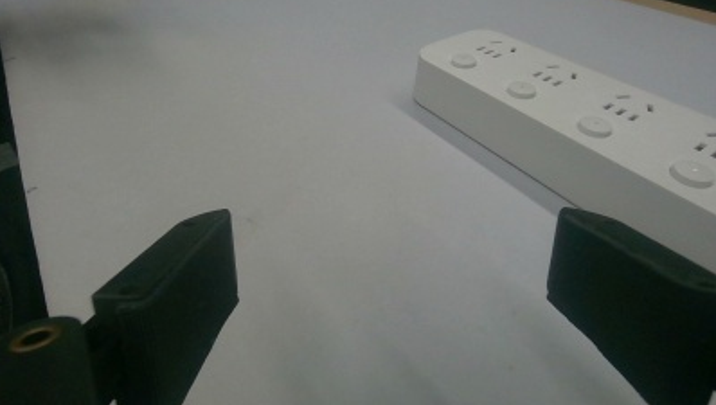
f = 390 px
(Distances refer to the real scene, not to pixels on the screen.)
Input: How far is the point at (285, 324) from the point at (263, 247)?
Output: 4.0 cm or so.
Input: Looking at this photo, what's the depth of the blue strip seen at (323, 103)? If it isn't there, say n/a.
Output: n/a
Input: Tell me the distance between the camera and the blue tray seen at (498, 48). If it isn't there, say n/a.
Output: n/a
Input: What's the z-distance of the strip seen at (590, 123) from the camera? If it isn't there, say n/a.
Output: I'd estimate 18.1 cm.
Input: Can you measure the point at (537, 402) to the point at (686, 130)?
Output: Approximately 14.2 cm.
